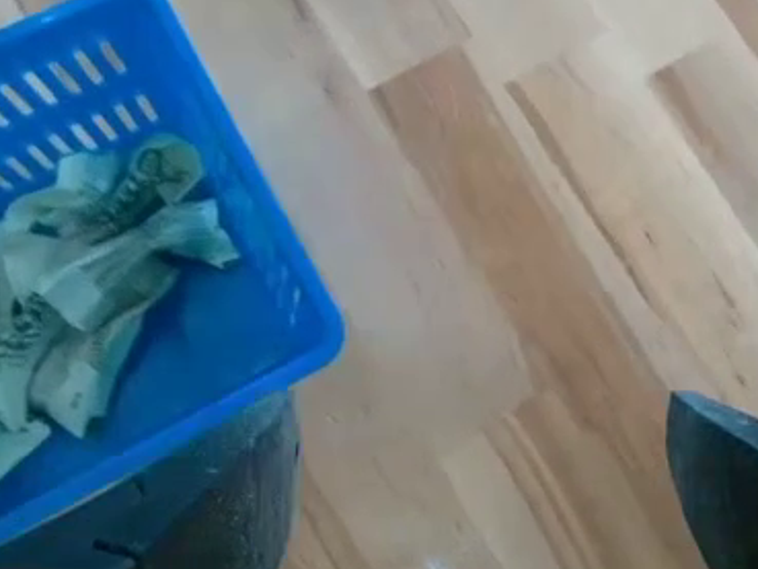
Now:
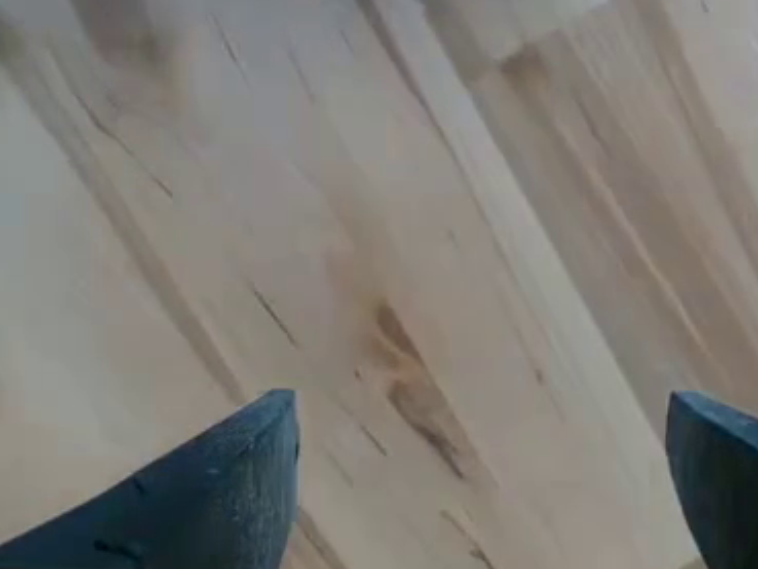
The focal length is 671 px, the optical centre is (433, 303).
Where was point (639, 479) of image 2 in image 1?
out of view
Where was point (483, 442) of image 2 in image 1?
out of view
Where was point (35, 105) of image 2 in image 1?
out of view
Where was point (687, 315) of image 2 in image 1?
hidden
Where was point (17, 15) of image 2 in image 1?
out of view
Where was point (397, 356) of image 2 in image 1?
out of view
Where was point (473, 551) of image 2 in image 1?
out of view
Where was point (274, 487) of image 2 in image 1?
on the gripper
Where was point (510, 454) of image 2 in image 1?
out of view
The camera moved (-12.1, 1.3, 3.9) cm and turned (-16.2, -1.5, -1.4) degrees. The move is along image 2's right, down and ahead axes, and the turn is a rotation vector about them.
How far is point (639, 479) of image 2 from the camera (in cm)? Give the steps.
In image 1: out of view, so can't triangulate
Estimated depth ≈ 18.2 cm
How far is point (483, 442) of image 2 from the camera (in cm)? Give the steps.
In image 1: out of view, so can't triangulate
Estimated depth ≈ 17.9 cm
